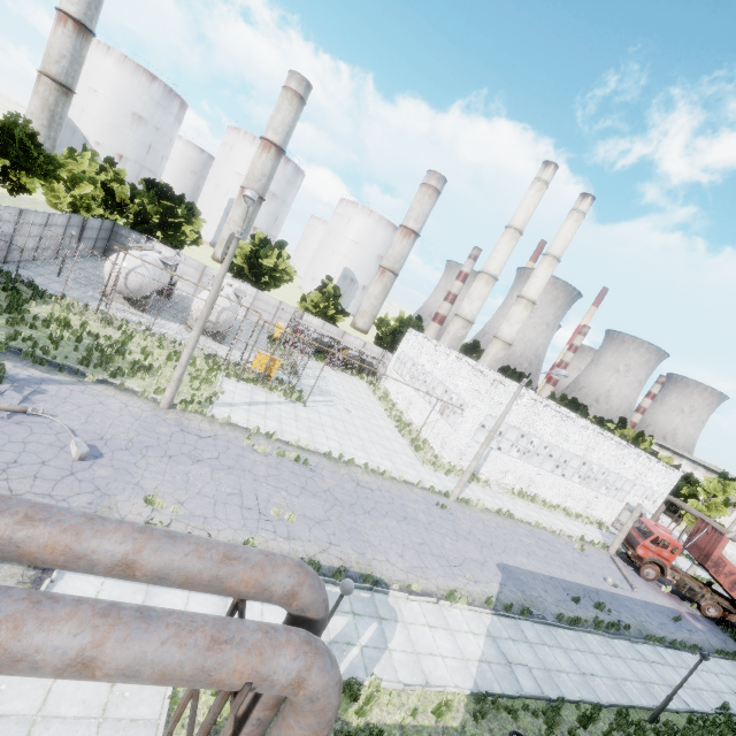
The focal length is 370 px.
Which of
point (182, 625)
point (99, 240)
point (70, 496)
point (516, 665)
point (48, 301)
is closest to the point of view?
point (182, 625)

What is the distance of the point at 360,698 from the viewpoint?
9289 millimetres

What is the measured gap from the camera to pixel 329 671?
13.2 ft

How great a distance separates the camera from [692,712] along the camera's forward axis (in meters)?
15.4

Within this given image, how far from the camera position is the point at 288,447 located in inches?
767

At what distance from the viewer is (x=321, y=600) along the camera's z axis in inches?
196

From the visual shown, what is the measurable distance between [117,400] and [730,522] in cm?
7135

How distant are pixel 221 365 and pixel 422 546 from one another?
17537mm

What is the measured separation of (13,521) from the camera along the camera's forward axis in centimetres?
368

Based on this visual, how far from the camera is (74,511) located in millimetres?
4055

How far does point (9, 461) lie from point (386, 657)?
1234 cm

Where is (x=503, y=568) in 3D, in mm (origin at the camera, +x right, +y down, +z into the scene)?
(6896, 10242, 18781)

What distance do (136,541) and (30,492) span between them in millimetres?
9052

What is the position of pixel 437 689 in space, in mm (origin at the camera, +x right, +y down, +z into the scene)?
(1982, 9157, 10484)

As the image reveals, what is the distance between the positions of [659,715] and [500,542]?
343 inches

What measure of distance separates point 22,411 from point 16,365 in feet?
12.5

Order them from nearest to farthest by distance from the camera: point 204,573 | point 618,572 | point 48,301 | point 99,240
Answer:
point 204,573, point 48,301, point 618,572, point 99,240

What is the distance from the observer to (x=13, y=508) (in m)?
3.75

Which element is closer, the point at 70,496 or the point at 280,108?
the point at 70,496

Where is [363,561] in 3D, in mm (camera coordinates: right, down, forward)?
(-154, 7429, 14109)

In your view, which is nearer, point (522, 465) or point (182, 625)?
point (182, 625)

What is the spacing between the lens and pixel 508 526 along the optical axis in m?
24.3

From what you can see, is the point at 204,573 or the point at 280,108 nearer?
the point at 204,573
